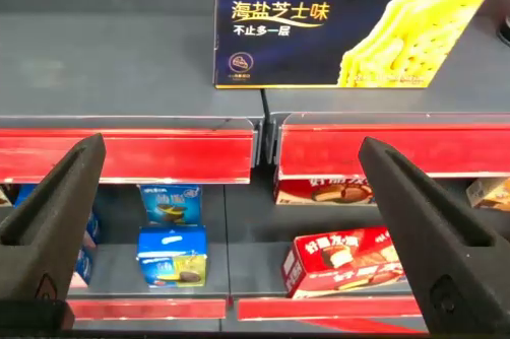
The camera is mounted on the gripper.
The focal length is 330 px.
Operator: Set the gripper width for the blue box near (173, 247): how wide is it? Round it. Tell me briefly.
Robot: The real-world width of the blue box near (173, 247) is close to 4 inches.
Operator: I'd like the distance from the camera to the blue box near (173, 247). Round it. Tell me briefly.
Robot: The blue box near (173, 247) sits 19 inches from the camera.
